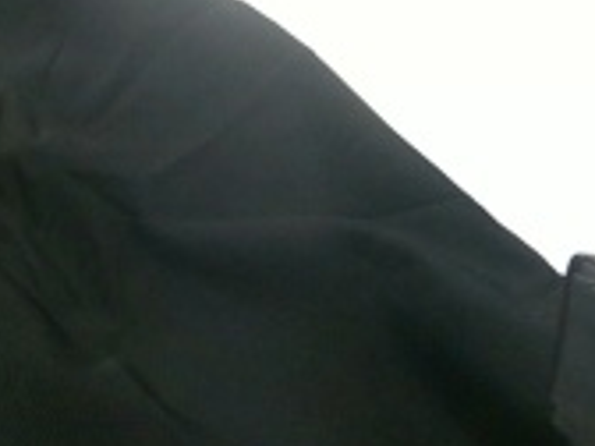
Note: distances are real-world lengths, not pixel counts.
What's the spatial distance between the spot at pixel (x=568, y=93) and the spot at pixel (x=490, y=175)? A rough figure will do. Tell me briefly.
About 35 millimetres, straight-line.
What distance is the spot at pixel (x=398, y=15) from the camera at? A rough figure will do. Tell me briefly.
The depth is 230 millimetres.
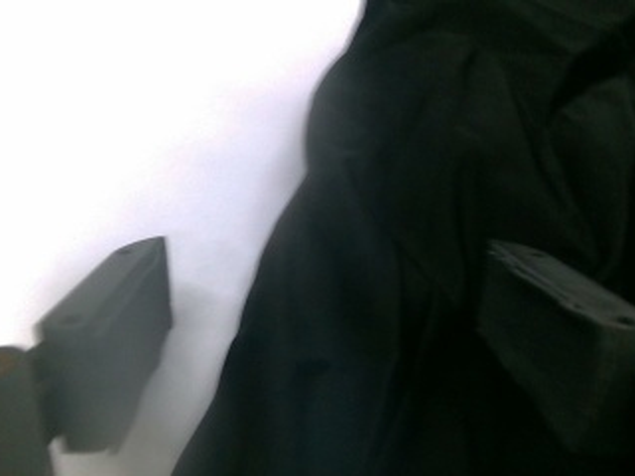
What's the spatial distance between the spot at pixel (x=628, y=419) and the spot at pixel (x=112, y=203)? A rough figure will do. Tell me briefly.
About 122 millimetres, straight-line.
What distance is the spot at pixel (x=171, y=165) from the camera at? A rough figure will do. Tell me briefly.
The depth is 127 millimetres.
